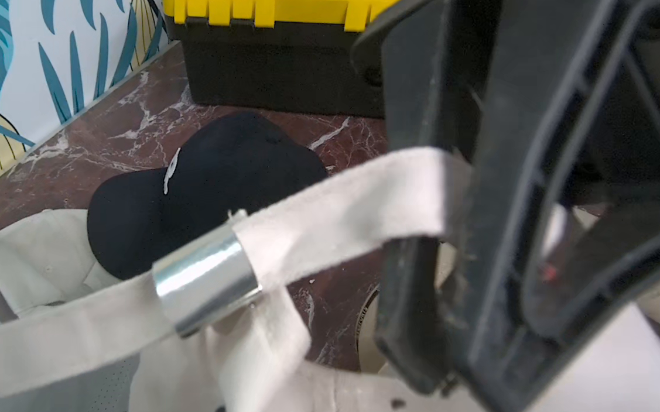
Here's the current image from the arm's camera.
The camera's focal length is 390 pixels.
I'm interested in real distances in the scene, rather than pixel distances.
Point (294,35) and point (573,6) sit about 0.42 metres from each other.
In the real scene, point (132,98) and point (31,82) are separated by 0.14 metres, point to point.
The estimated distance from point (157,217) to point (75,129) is 0.24 metres.
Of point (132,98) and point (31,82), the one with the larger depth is point (132,98).
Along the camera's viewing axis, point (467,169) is 0.08 metres out.
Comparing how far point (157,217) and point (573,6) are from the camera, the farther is point (157,217).
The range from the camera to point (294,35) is 0.46 metres.
